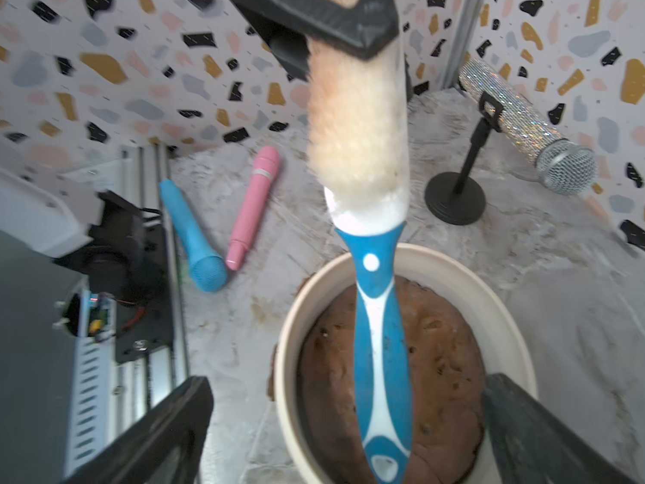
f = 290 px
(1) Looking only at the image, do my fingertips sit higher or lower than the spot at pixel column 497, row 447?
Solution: Higher.
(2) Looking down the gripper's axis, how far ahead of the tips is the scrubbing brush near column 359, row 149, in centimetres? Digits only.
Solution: 3.3
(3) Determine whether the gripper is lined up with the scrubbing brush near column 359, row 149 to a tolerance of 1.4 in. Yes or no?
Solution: No.
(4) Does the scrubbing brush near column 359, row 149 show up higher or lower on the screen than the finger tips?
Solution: Higher.
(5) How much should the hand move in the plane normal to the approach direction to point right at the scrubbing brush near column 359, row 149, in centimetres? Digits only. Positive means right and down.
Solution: 0.3, -6.6
